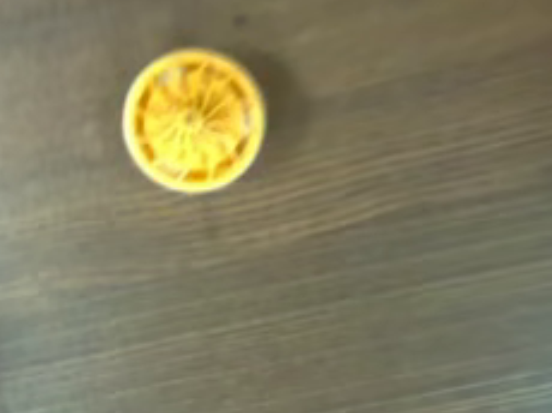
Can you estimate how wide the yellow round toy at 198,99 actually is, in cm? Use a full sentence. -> A gripper closing on the yellow round toy at 198,99 needs an opening of about 5.1 centimetres.
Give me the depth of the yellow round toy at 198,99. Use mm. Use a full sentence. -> The range from the camera to the yellow round toy at 198,99 is 283 millimetres.
